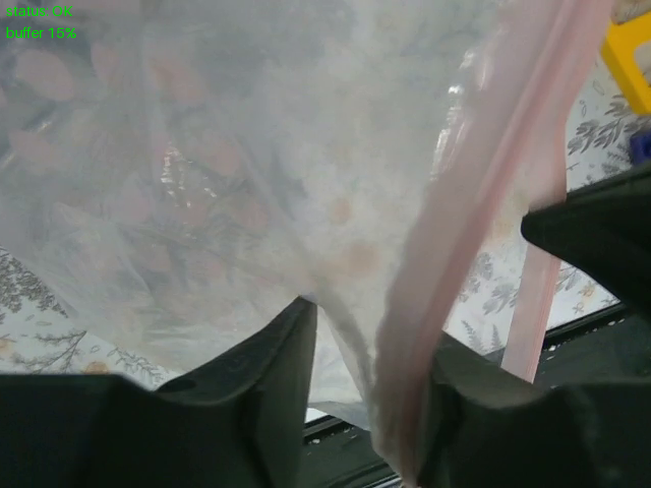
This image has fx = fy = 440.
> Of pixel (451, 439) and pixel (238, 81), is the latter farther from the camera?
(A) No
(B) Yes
B
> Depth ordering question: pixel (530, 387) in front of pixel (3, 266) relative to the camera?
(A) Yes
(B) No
A
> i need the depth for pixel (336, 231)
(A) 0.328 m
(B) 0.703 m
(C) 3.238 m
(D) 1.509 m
A
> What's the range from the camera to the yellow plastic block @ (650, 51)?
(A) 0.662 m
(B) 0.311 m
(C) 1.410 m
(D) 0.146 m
B
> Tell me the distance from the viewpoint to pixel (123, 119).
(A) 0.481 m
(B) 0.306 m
B
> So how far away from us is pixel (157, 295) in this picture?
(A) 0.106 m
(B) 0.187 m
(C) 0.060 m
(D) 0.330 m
D
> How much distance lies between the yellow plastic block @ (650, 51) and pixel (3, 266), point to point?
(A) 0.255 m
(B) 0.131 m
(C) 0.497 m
C
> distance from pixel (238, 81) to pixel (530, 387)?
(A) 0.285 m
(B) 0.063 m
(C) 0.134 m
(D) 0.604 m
A
